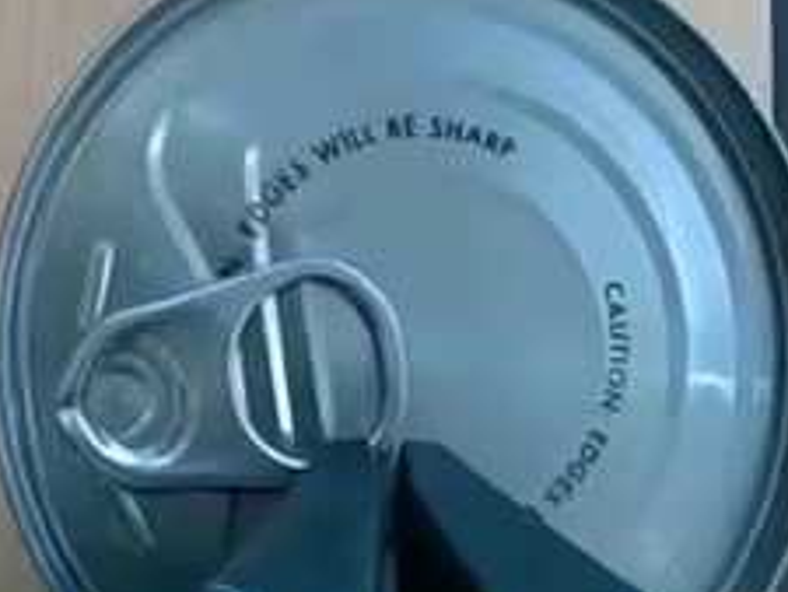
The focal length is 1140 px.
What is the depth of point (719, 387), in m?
0.131
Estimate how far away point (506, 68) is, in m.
0.128
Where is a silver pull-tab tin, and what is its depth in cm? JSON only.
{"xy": [148, 404], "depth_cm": 12.4}
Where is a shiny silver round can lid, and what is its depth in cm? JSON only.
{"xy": [408, 120], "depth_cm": 12.7}
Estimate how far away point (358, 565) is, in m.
0.079
